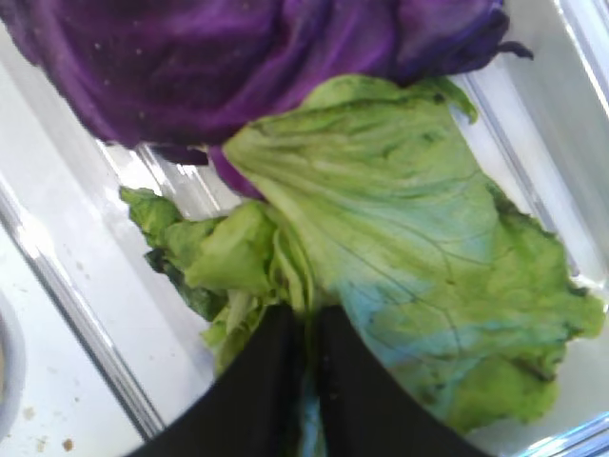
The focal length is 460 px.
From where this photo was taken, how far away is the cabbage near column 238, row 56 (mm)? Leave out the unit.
103
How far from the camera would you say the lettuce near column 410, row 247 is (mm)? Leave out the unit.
116
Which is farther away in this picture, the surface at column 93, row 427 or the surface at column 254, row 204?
surface at column 93, row 427
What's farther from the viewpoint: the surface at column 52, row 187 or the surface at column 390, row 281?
surface at column 52, row 187
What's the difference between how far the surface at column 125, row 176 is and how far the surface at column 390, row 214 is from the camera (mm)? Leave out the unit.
36
